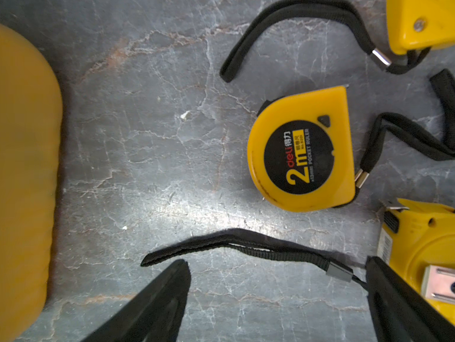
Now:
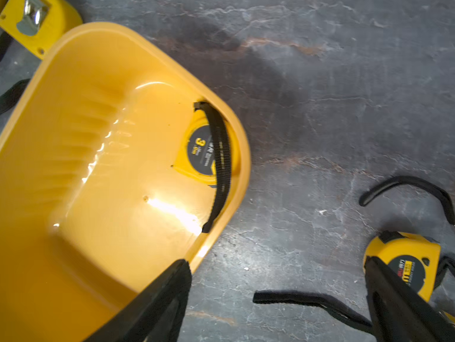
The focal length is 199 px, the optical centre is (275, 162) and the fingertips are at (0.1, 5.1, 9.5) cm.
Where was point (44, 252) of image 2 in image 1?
out of view
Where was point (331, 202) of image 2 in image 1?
[191, 97]
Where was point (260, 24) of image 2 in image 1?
out of view
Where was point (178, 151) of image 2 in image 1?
out of view
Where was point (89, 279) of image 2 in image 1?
out of view
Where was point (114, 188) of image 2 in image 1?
out of view
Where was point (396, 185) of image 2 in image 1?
[269, 27]
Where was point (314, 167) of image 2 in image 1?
[149, 52]
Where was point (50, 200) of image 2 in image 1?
out of view
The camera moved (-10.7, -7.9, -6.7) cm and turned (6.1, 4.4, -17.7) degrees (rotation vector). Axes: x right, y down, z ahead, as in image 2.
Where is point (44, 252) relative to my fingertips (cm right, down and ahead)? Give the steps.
Match in image 1: out of view, so can't triangulate
Depth by eye ≈ 19.3 cm
Right of the camera ≈ -22.5 cm
Down from the camera ≈ 8.2 cm
Offset = (right, down, depth) − fingertips = (-22.5, 8.2, 19.3) − (0.1, 5.1, 9.5) = (-22.6, 3.1, 9.8) cm
Between the fingers? no
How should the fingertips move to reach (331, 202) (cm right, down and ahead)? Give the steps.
Match in image 1: (191, 97)
Lens distortion: small
Without the rotation = (191, 97) rotated by (-6.1, -4.4, 17.7) degrees = (197, 93)
Shift in x = 197 − 331 = -134 px
Pixels from centre = 197 − 275 = -78 px
Depth = (focal length × move right − pixels from centre × move ahead) / shift = (199 × (-10.7) − (-78) × (-6.7)) / (-134) = (-2129.3 − 522.6) / (-134) = -2651.9 / (-134) = 19.8 cm
Right of the camera ≈ 5.6 cm
Down from the camera ≈ 3.7 cm
Offset = (right, down, depth) − fingertips = (5.6, 3.7, 19.8) − (0.1, 5.1, 9.5) = (5.5, -1.4, 10.3) cm
Between the fingers? no
